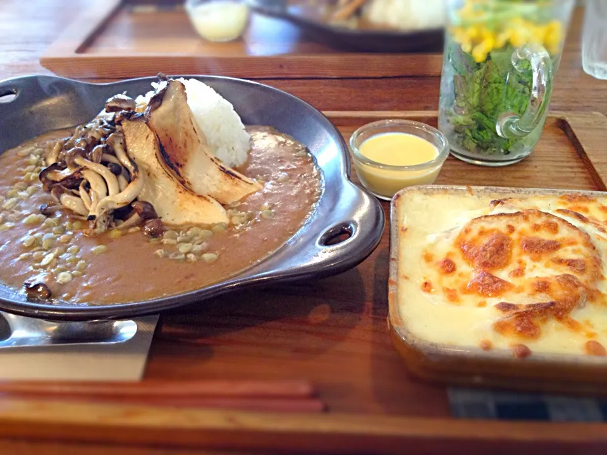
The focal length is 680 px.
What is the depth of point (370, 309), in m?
0.377
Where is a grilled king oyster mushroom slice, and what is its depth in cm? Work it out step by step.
Position in the image: (191, 148)
Endpoints: (153, 95), (232, 201)
Size in the image = sqrt((232 - 153)^2 + (201 - 95)^2) = 132 px
Physical size ≈ 8.3 cm
Depth = focal length * physical size / size in the image = 680 * 8.3 / 132 = 42.8 cm
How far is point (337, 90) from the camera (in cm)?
57.1
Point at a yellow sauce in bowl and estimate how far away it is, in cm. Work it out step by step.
Position in the image: (396, 157)
Endpoints: (356, 169), (437, 155)
Size in the image = sqrt((437 - 356)^2 + (169 - 155)^2) = 82 px
Physical size ≈ 5.7 cm
Depth = focal length * physical size / size in the image = 680 * 5.7 / 82 = 47.3 cm
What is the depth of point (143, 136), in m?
0.411
